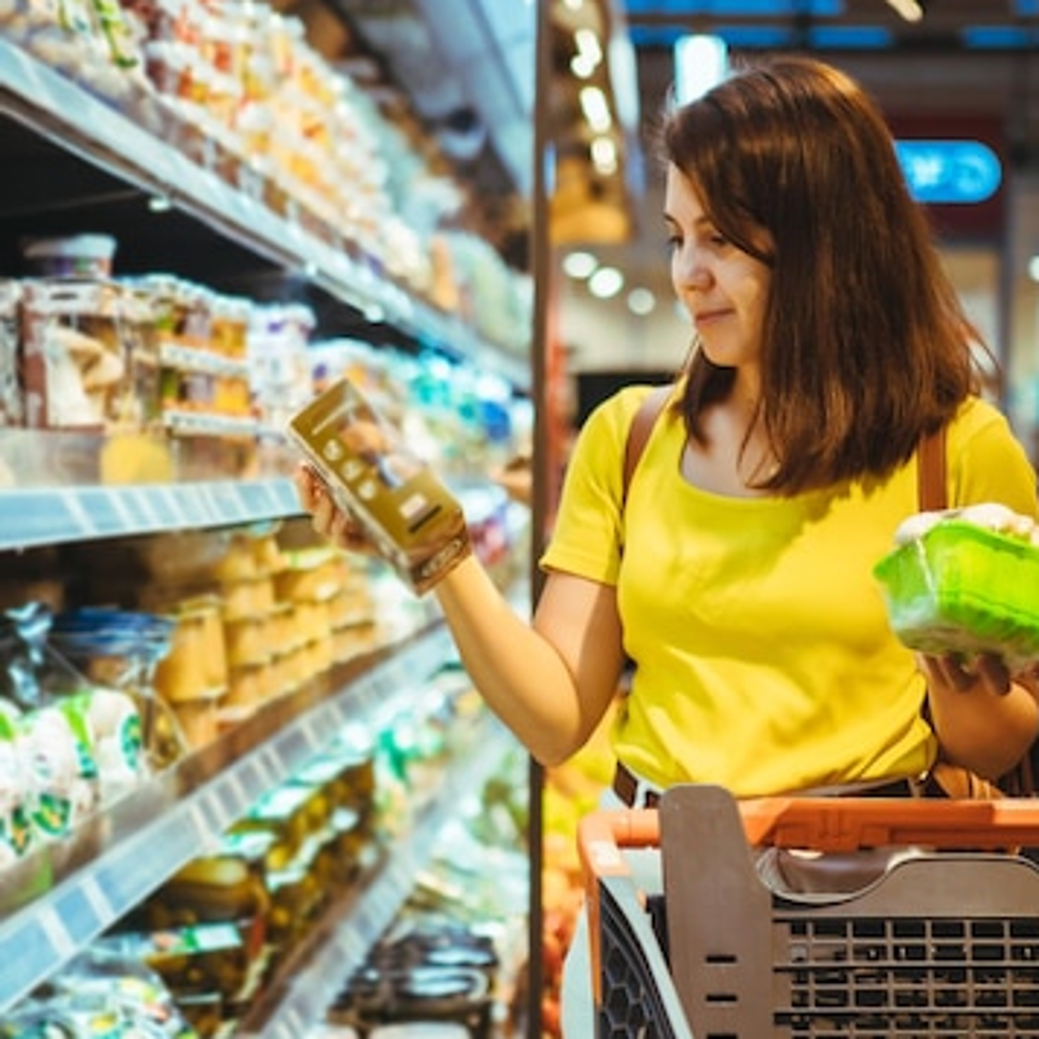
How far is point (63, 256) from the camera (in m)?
2.439
